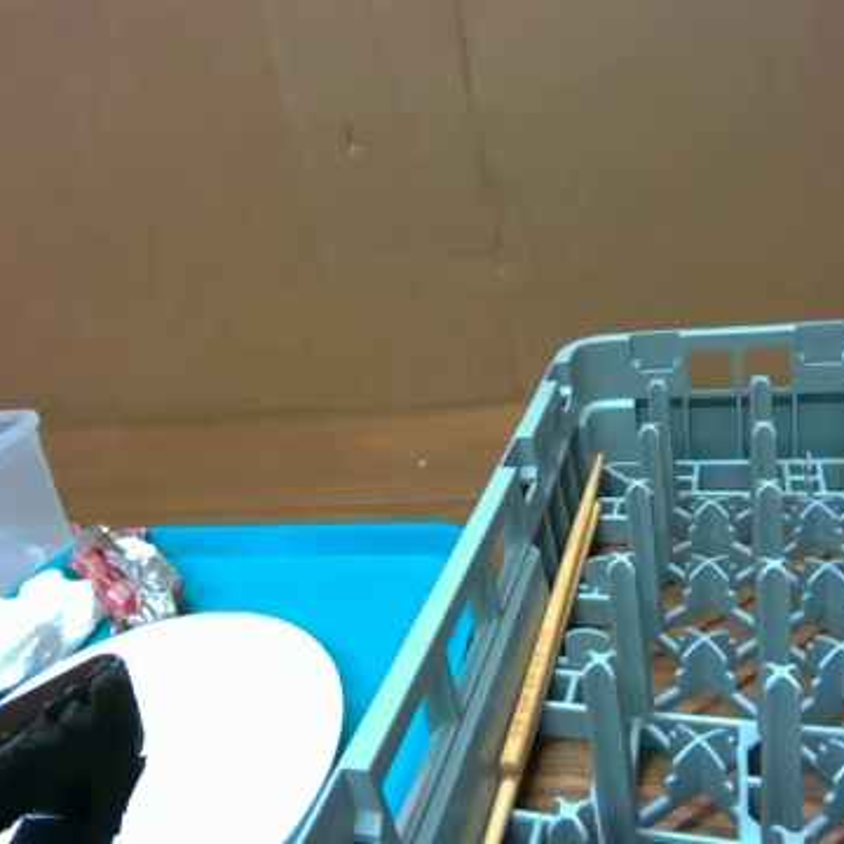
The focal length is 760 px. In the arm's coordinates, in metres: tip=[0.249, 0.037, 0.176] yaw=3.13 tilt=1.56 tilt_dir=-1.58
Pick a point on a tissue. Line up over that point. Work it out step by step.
Tissue: at (12, 634)
Spot straight below the gripper: below the picture
Gap right in the picture ~ -0.281 m
Gap up in the picture ~ 0.234 m
Picture right, in the arm's axes = (cos(yaw), sin(yaw)) = (cos(3.13), sin(3.13)) = (-1.000, 0.012)
Picture up, in the arm's axes = (-sin(yaw), cos(yaw)) = (-0.012, -1.000)
Move = gap right * picture right + gap up * picture up = -0.281 * (-1.000, 0.012) + 0.234 * (-0.012, -1.000) = (0.278, -0.237) m
Target = tip + move = (0.249, 0.037) + (0.278, -0.237) = (0.527, -0.200) m
Distance to move = sqrt(0.278**2 + (-0.237)**2) = 0.365 m
Lined up already (within 0.02 m)? 0.365 >= 0.02, so no
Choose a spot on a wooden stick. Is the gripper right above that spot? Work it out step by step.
Wooden stick: at (589, 512)
Spot straight below the gripper: below the picture
Gap right in the picture ~ 0.025 m
Gap up in the picture ~ 0.280 m
Picture right, in the arm's axes = (cos(yaw), sin(yaw)) = (cos(3.13), sin(3.13)) = (-1.000, 0.012)
Picture up, in the arm's axes = (-sin(yaw), cos(yaw)) = (-0.012, -1.000)
Move = gap right * picture right + gap up * picture up = 0.025 * (-1.000, 0.012) + 0.280 * (-0.012, -1.000) = (-0.028, -0.280) m
Target = tip + move = (0.249, 0.037) + (-0.028, -0.280) = (0.221, -0.243) m
Distance to move = sqrt((-0.028)**2 + (-0.280)**2) = 0.281 m
Lined up (within 0.02 m)? 0.281 >= 0.02, so no
